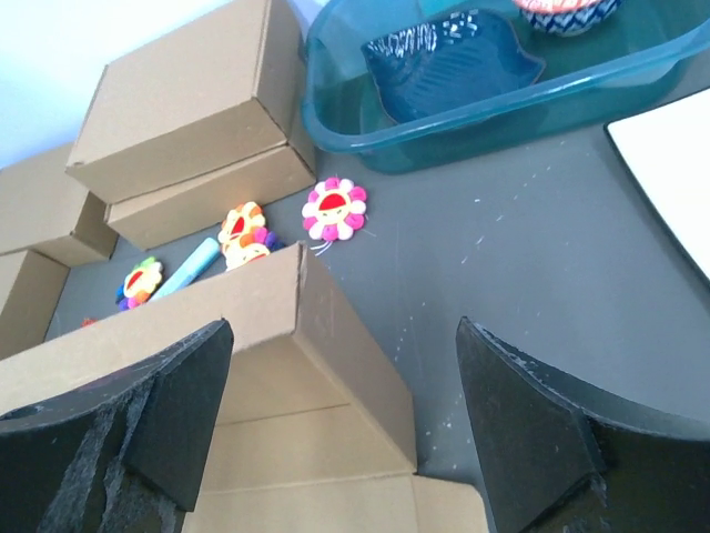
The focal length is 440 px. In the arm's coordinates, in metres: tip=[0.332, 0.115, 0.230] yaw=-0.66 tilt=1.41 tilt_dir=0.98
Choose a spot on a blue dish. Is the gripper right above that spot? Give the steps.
Blue dish: pixel (449, 61)
Where the gripper would land: (471, 429)
Offset right in the picture ≈ 0.034 m, ignoring height (the point only appears left of the landing spot because of the viewpoint)
Offset up in the picture ≈ 0.362 m
Picture right, in the arm's axes = (cos(yaw), sin(yaw)) = (cos(-0.66), sin(-0.66)) = (0.790, -0.613)
Picture up, in the arm's axes = (-sin(yaw), cos(yaw)) = (0.613, 0.790)
Move = offset right * picture right + offset up * picture up = 0.034 * (0.790, -0.613) + 0.362 * (0.613, 0.790) = (0.249, 0.265) m
Target = tip + move = (0.332, 0.115) + (0.249, 0.265) = (0.581, 0.380) m
Distance to move = sqrt(0.249^2 + 0.265^2) = 0.364 m
Lined up (within 0.02 m)? 0.364 >= 0.02, so no
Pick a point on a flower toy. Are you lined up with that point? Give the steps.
Flower toy: pixel (335, 210)
Where the gripper would land: (471, 429)
Offset right in the picture ≈ -0.103 m
Offset up in the picture ≈ 0.215 m
Picture right, in the arm's axes = (cos(yaw), sin(yaw)) = (cos(-0.66), sin(-0.66)) = (0.790, -0.613)
Picture up, in the arm's axes = (-sin(yaw), cos(yaw)) = (0.613, 0.790)
Move = offset right * picture right + offset up * picture up = -0.103 * (0.790, -0.613) + 0.215 * (0.613, 0.790) = (0.050, 0.233) m
Target = tip + move = (0.332, 0.115) + (0.050, 0.233) = (0.382, 0.348) m
Distance to move = sqrt(0.050^2 + 0.233^2) = 0.238 m
Lined up (within 0.02 m)? 0.238 >= 0.02, so no
